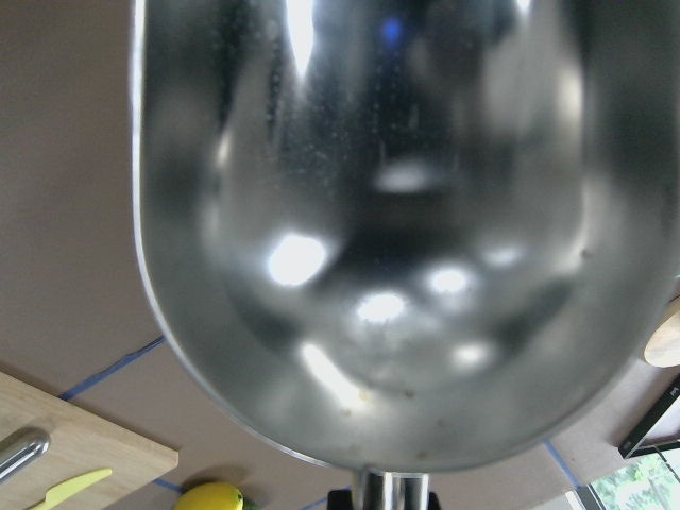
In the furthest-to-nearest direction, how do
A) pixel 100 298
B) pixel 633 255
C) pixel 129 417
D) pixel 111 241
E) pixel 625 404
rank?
pixel 625 404, pixel 129 417, pixel 100 298, pixel 111 241, pixel 633 255

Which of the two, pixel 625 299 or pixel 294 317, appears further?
pixel 294 317

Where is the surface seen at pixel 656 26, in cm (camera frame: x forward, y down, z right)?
(11.0, -5.1, 7.1)

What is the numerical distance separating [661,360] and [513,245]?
646 millimetres

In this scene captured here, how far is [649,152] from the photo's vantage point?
0.107 meters

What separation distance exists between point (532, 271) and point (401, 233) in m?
0.034

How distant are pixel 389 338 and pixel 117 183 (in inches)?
10.22

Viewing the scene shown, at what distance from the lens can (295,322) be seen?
0.135 metres

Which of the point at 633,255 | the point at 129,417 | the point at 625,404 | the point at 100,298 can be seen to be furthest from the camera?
the point at 625,404

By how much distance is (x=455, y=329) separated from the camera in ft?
0.450

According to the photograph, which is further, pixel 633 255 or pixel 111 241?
pixel 111 241

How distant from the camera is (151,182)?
0.114 m

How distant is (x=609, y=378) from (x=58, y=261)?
355mm

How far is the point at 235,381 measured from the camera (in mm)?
112

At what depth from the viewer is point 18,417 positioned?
425 mm

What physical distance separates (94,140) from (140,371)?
0.228 meters

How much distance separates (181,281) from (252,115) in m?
0.041

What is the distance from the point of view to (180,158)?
0.355 ft

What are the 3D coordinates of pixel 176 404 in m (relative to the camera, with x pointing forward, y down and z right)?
(0.487, 0.150, -0.163)

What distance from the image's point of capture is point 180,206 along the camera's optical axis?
0.109 m

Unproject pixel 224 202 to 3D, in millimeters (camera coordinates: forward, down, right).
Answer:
(111, -11, -26)

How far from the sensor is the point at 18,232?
331mm

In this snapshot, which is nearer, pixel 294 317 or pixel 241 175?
pixel 241 175
